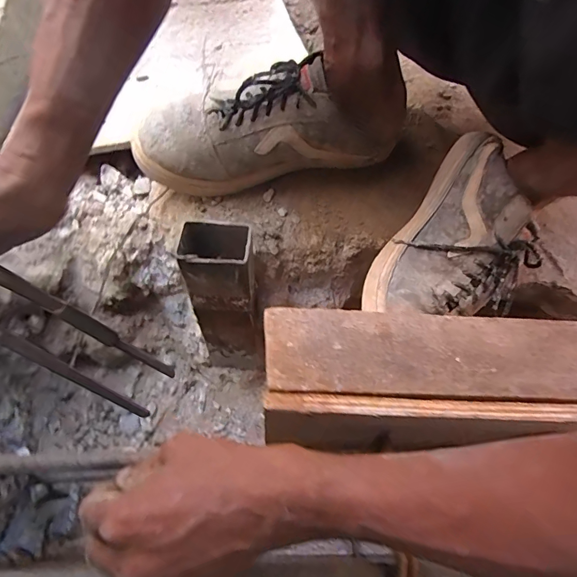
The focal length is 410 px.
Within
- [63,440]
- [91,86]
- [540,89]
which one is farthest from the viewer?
[63,440]

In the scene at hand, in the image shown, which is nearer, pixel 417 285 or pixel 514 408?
pixel 514 408

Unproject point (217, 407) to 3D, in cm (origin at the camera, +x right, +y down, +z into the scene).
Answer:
(-9.7, 16.4, 56.2)

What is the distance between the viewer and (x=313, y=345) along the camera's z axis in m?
0.271

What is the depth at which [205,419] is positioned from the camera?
0.555 meters

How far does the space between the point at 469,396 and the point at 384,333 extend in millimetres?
67

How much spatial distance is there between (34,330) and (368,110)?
43.8 cm

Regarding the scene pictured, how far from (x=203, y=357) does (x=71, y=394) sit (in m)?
0.181

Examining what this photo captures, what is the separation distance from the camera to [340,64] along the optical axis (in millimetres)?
373

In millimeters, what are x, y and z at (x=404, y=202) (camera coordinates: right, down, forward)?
(128, -95, 457)

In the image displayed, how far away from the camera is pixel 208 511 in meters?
0.200

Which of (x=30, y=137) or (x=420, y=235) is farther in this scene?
(x=420, y=235)

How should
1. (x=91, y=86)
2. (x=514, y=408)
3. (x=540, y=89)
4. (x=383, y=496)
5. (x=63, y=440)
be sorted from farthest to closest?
(x=63, y=440)
(x=91, y=86)
(x=514, y=408)
(x=540, y=89)
(x=383, y=496)

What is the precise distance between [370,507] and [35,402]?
48.5 centimetres

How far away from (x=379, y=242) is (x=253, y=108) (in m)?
0.179

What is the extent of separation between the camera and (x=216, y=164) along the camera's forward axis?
400mm

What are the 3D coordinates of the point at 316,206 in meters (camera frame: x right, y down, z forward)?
(0.030, -0.086, 0.437)

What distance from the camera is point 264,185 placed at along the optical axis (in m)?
0.441

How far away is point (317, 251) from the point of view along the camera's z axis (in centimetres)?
42.6

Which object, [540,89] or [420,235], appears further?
[420,235]

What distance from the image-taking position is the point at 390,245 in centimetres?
40.8

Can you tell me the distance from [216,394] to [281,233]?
26.6 centimetres

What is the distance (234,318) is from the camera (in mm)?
432
